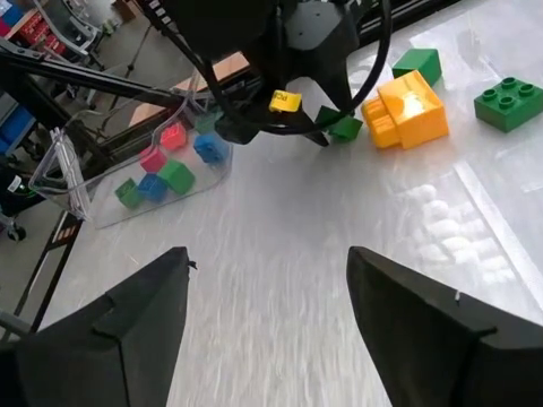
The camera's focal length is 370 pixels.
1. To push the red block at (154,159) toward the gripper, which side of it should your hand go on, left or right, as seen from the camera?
left
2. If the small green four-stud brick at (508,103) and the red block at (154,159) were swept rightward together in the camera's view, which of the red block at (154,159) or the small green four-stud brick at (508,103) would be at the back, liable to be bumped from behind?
the red block
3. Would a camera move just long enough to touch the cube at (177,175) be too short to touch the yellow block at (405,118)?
no
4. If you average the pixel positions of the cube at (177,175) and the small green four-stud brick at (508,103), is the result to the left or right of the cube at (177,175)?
right
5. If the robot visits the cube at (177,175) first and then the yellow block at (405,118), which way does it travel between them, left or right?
right
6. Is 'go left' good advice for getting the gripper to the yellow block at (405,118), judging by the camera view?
no
